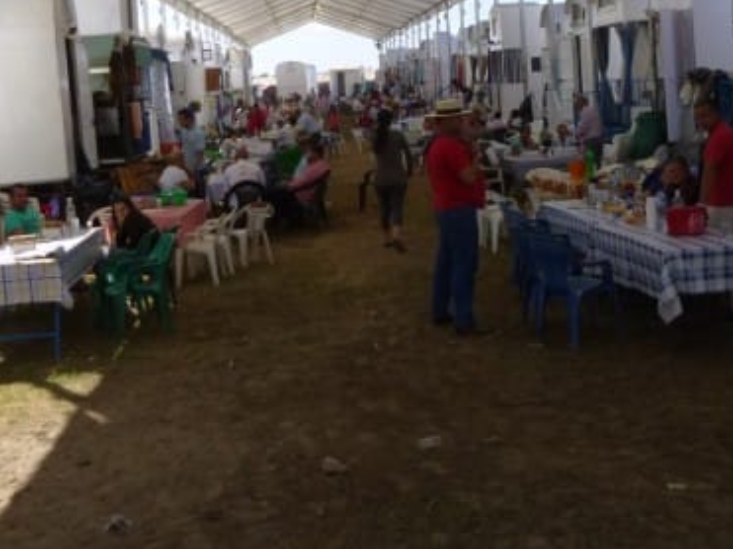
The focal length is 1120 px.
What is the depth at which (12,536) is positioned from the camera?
4.75 metres

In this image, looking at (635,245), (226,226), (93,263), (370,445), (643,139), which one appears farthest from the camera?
(643,139)

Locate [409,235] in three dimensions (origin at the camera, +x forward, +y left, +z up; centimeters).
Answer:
(1272, -50, 44)

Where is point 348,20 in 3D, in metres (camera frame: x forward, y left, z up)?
(54.82, 0.88, 12.60)

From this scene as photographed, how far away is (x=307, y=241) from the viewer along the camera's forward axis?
12.8 m

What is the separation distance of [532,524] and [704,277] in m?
2.49

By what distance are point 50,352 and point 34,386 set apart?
89 cm

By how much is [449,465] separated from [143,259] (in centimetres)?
394

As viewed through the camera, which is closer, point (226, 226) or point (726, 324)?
point (726, 324)

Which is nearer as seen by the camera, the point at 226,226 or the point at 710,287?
the point at 710,287

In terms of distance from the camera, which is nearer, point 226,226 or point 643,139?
point 226,226

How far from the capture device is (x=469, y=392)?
633 centimetres

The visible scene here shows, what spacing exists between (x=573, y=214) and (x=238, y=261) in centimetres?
436

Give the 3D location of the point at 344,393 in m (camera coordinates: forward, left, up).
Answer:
(6.46, 0.12, -0.67)

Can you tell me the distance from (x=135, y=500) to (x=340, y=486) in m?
0.89

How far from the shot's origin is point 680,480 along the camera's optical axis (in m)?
4.78

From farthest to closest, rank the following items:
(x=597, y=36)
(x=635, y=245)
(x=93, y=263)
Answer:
(x=597, y=36) → (x=93, y=263) → (x=635, y=245)

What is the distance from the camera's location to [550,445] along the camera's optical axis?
5333 mm

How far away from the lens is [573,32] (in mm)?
18400

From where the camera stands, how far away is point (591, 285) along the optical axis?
705 cm

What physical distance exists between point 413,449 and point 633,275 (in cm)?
222

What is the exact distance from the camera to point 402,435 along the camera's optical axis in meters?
5.64

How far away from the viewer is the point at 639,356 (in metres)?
6.82
